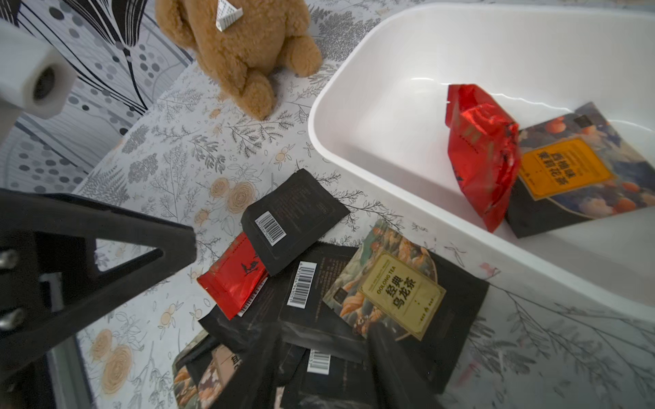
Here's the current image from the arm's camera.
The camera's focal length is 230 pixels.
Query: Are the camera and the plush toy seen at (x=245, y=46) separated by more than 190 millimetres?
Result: Yes
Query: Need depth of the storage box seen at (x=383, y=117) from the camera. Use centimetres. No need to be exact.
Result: 25 centimetres
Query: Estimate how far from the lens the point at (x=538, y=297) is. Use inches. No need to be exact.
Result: 6 inches
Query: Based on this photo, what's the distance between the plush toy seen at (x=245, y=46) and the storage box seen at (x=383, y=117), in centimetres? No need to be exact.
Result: 17 centimetres
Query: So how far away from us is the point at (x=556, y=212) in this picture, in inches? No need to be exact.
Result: 6 inches
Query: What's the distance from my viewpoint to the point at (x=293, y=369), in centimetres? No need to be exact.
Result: 16 centimetres
